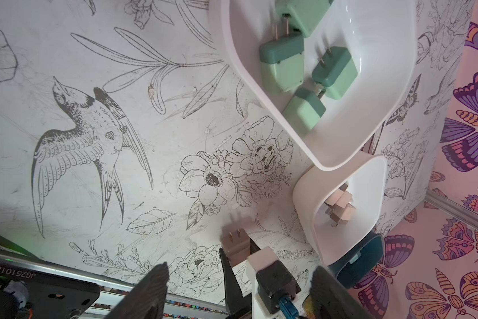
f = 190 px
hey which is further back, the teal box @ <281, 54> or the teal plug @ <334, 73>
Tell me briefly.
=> The teal plug, I'd say.
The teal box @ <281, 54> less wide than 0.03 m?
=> No.
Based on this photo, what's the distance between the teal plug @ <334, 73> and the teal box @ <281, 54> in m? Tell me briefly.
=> Roughly 0.08 m.
